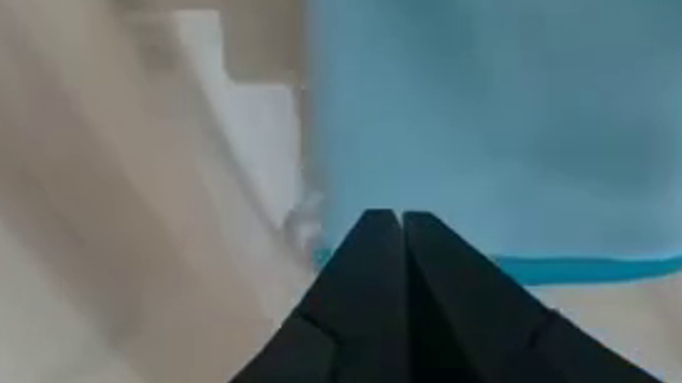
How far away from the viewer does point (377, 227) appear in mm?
100

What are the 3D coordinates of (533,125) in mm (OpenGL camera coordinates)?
(33, 11, -137)

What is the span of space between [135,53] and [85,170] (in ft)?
0.09

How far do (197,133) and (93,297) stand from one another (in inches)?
1.82

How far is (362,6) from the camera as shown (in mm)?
132

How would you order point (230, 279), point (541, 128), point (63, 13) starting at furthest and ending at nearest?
point (230, 279), point (63, 13), point (541, 128)

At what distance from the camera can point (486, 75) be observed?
13.4cm

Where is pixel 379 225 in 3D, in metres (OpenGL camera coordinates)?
(0.005, -0.004, -0.101)

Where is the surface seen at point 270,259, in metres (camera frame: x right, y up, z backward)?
(-0.016, -0.015, -0.184)

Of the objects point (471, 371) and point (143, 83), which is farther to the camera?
point (143, 83)

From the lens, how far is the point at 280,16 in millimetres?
162

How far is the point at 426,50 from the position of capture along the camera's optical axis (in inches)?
5.27

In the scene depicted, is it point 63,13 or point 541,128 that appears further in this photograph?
point 63,13

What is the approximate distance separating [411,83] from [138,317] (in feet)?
0.30

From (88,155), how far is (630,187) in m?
0.11

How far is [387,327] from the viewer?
74 mm

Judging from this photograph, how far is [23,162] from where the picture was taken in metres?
0.17

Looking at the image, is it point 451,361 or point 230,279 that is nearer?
point 451,361

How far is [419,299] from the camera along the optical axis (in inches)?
3.31

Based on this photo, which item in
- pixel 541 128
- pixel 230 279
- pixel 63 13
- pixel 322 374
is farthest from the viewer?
pixel 230 279

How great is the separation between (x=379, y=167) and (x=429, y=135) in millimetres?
11

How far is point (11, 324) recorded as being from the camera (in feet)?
0.61

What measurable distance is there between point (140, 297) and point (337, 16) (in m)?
0.09
